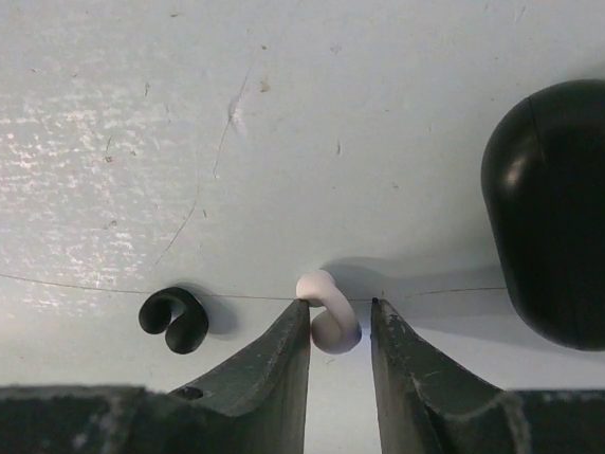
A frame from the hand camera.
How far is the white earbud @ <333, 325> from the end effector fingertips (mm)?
8 mm
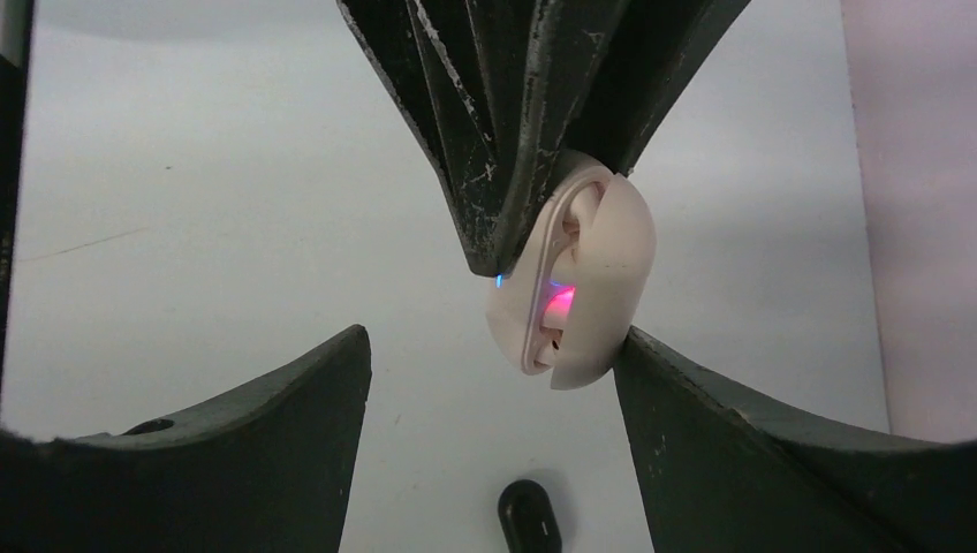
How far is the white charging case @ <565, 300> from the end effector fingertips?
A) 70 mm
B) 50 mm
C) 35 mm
C
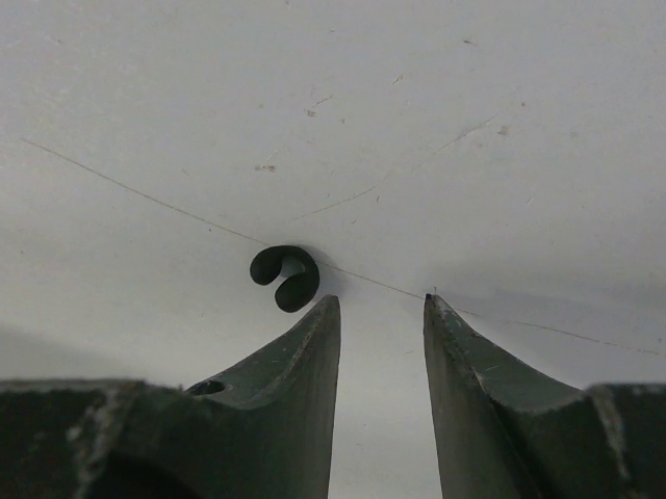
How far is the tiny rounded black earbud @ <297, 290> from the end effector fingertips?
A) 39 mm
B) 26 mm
A
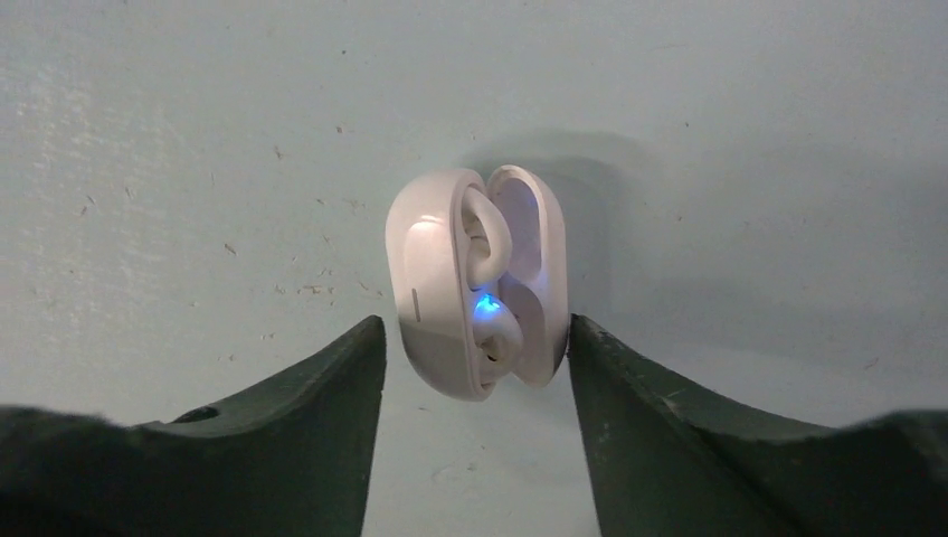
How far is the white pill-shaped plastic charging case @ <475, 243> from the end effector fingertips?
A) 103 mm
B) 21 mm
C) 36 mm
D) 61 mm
C
